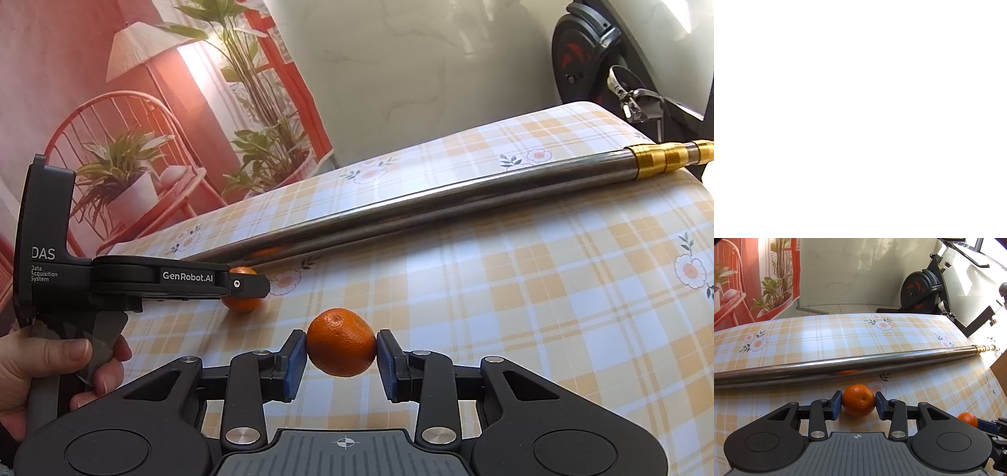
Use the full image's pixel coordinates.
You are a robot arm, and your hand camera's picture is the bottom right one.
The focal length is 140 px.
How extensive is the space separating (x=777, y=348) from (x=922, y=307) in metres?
1.079

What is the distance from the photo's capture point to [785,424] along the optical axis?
6.2 cm

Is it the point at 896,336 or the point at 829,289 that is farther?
the point at 829,289

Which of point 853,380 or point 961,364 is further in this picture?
point 961,364

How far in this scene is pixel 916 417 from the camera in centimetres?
9.1

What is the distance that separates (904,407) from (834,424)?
9.7 centimetres

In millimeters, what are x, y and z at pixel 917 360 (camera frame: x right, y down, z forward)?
(98, -4, 213)

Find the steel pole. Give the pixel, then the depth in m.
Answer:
[841,364], 0.177 m

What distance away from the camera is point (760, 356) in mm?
193

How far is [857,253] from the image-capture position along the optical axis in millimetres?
890

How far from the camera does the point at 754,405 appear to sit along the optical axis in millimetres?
141

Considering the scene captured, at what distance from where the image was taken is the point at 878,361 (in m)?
0.191

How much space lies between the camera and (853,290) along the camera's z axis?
1.175 m

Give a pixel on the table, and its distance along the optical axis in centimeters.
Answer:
[823, 337], 24.5 centimeters

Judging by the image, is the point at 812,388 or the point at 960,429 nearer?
the point at 960,429

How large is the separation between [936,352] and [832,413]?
217 millimetres

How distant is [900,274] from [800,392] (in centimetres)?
142.8

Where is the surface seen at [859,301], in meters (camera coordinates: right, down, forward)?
(0.019, -0.609, 1.291)

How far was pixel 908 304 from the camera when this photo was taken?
1088 mm
